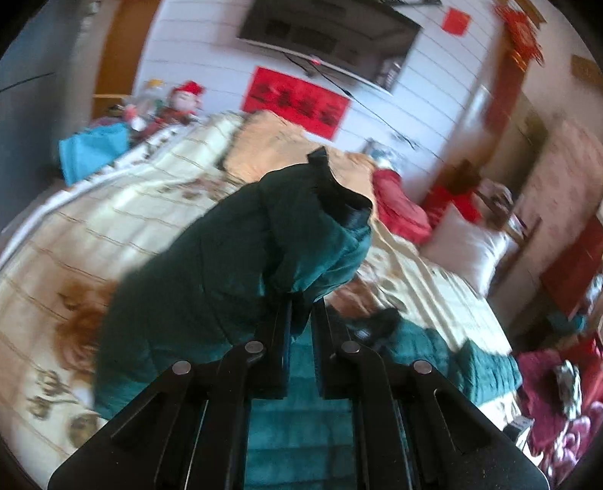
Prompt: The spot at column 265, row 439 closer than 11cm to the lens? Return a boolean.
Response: false

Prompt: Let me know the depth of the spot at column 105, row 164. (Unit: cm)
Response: The spot at column 105, row 164 appears at a camera distance of 56.0cm.

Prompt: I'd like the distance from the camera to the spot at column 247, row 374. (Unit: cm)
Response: In camera coordinates, the spot at column 247, row 374 has a depth of 6.2cm.

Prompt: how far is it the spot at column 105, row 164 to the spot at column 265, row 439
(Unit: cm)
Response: distance from the spot at column 105, row 164 to the spot at column 265, row 439 is roughly 88.3cm

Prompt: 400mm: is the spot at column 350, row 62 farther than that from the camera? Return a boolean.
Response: true

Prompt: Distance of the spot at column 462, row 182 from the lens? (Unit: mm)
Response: Looking through the camera, the spot at column 462, row 182 is about 1156mm away.

